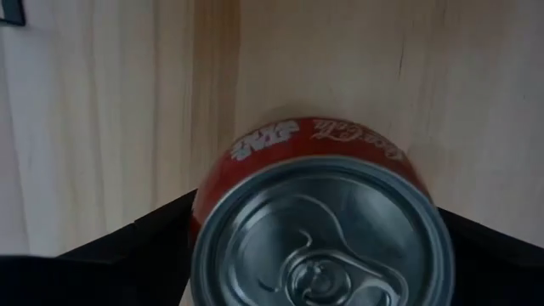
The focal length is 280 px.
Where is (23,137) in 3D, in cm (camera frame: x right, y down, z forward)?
(-16.0, -1.2, 17.4)

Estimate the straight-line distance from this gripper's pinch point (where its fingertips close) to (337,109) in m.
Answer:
0.078

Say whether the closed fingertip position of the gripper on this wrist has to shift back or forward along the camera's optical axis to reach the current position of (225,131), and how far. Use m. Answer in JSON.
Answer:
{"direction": "forward", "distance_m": 0.060}

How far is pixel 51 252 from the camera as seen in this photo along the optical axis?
0.191 metres

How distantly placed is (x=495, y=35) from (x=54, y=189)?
11.27 inches

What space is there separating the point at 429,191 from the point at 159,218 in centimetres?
16.3

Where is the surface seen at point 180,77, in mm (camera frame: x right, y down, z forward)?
(-55, -46, 163)

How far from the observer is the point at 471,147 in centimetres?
16.8

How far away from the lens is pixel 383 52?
0.515 feet

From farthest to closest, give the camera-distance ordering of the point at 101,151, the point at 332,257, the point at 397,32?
the point at 101,151
the point at 397,32
the point at 332,257

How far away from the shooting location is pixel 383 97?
6.39 inches

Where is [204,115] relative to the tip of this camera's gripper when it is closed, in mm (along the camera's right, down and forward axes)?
(-52, -44, 58)

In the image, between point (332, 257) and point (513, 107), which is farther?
point (513, 107)

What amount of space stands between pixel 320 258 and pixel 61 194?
18.6 cm

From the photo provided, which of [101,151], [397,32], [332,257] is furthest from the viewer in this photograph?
[101,151]

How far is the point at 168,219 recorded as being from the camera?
0.077 m

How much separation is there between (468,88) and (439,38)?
0.113 ft

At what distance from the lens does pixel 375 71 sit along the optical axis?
15.9 centimetres

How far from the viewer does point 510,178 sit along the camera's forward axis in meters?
0.171

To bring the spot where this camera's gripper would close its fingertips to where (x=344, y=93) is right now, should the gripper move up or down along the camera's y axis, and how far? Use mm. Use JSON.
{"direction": "up", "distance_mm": 56}

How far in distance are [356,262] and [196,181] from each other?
4.83 inches

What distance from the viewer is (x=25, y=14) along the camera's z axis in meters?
0.159

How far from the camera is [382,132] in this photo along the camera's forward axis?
0.547ft

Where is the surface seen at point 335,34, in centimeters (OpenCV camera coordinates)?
(3.5, -6.9, 15.6)

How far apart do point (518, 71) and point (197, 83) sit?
0.613 feet

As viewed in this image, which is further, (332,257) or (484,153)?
(484,153)

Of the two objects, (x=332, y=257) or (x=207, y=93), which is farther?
(x=207, y=93)
